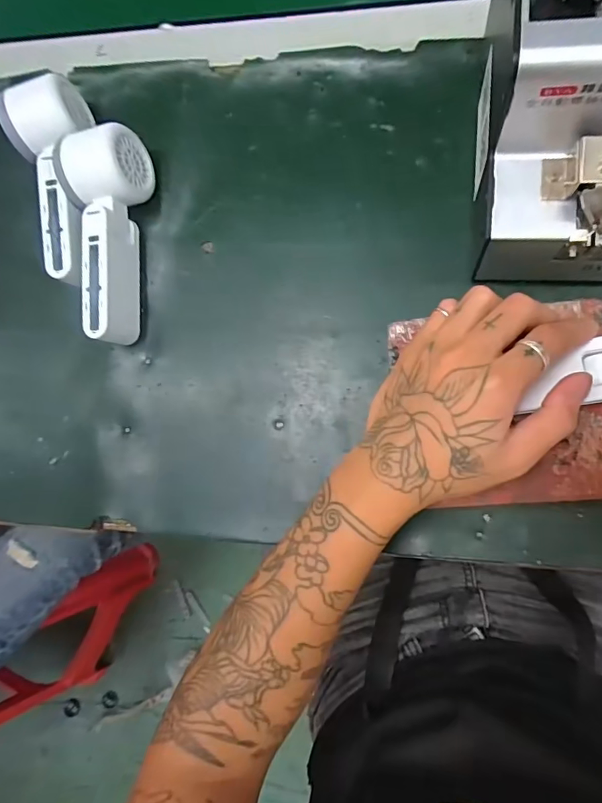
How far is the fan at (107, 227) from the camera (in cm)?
37.5
